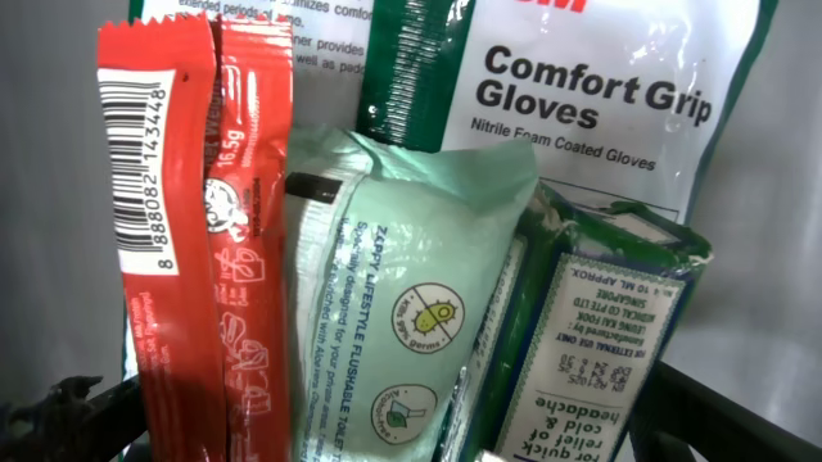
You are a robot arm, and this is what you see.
Which side of the green-and-white pack at pixel (469, 68), right or left as the camera sees it, would you poke so that it slides farther from the red pouch at pixel (181, 320)?
(A) left (B) right
(A) left

After turning this image a quarter turn counterclockwise, is the green-and-white pack at pixel (469, 68) below or above the red pouch at pixel (181, 320)?
(A) below (B) above
(B) above

